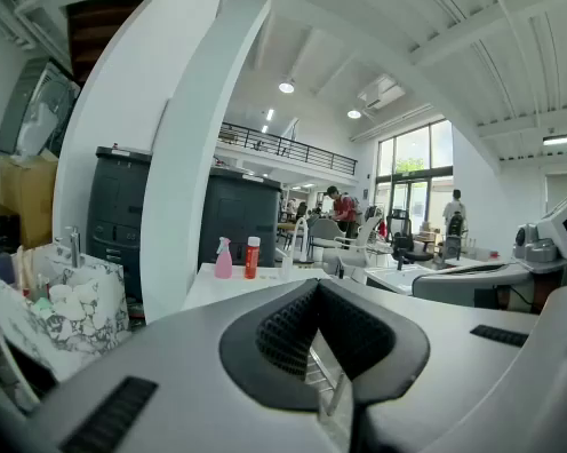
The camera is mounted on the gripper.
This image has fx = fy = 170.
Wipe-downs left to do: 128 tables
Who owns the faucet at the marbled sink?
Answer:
Can't tell from the photo.
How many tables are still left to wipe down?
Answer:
128 tables
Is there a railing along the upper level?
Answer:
Yes, there is.
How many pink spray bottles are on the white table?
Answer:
There is one pink spray bottle on the white table.
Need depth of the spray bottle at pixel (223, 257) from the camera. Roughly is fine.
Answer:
3 feet.
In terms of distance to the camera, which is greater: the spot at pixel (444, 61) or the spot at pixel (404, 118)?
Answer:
The spot at pixel (404, 118).
